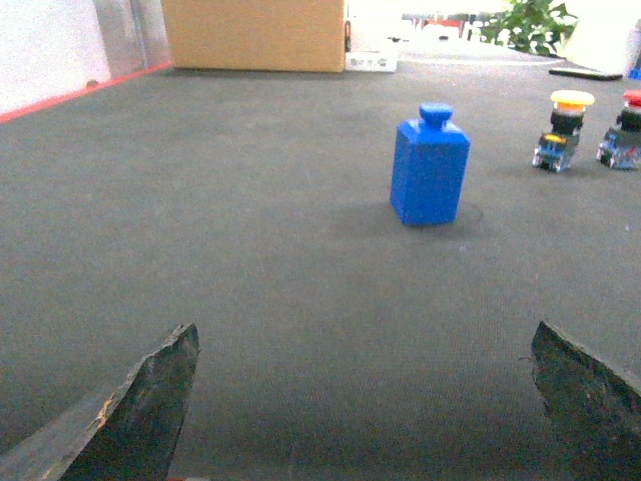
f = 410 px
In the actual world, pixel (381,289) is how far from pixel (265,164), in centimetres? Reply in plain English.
Going straight from pixel (381,289) to pixel (265,164) covers 25.5cm.
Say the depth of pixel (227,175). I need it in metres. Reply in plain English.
From where the picture was taken, pixel (227,175) is about 0.434m away.
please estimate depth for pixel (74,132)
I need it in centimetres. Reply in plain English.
From the lens, pixel (74,132) is about 57.0cm away.
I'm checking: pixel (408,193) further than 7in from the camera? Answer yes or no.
yes
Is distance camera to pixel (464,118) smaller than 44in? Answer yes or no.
yes
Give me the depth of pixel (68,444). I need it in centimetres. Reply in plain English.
The distance from the camera to pixel (68,444) is 6.2cm.
